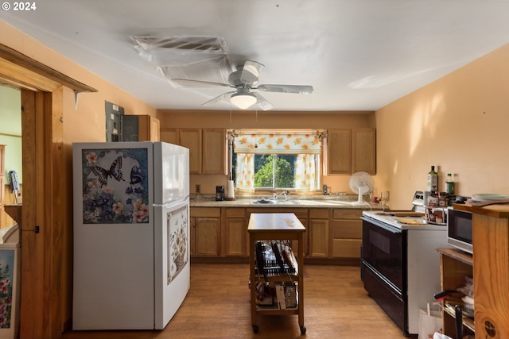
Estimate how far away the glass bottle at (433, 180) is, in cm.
243.4
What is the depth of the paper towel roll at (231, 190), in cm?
394.1
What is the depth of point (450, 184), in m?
2.230
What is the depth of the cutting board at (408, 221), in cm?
210.7
